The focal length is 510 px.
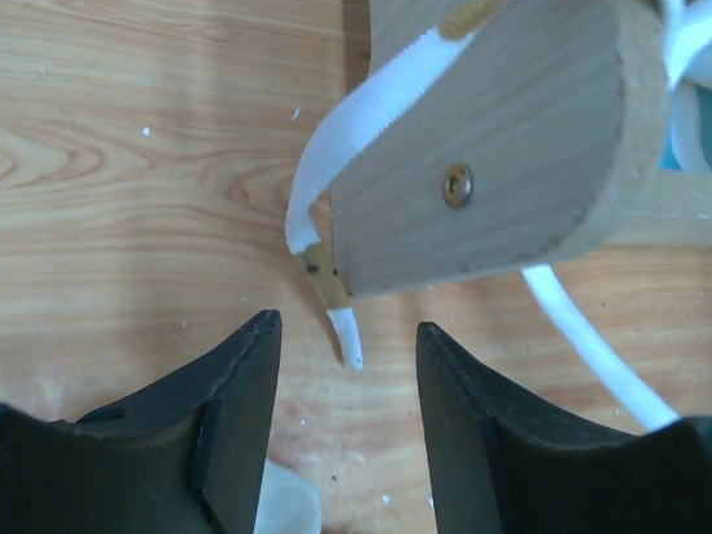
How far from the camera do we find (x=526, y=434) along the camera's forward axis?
0.225 feet

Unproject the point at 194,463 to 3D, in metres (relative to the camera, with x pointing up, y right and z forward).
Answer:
(-0.028, -0.023, 0.070)

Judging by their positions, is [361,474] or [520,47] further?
[361,474]

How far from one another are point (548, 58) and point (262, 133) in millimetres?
140

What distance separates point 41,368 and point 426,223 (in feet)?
0.47

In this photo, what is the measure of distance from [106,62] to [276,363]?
14.4 centimetres

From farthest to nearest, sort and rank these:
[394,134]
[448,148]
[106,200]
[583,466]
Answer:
[106,200]
[394,134]
[448,148]
[583,466]

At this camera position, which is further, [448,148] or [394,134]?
[394,134]

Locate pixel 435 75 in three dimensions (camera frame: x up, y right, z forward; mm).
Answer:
(41, 17, 109)

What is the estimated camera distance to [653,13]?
95mm

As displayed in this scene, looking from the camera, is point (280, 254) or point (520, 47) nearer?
point (520, 47)

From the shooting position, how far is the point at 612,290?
0.940 feet

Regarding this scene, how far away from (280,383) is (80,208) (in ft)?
0.34

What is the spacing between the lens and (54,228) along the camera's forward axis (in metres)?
0.18

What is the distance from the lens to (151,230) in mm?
196

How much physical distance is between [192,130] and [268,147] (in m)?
0.03

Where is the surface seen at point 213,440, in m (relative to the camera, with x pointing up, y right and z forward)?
(-0.027, -0.022, 0.079)

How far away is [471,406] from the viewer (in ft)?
0.28

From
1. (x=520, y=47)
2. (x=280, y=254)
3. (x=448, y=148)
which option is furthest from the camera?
(x=280, y=254)

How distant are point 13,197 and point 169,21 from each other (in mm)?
96

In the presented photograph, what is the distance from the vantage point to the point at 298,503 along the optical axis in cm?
18.3

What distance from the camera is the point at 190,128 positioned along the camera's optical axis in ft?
0.68

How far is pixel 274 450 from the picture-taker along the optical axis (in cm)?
20.3
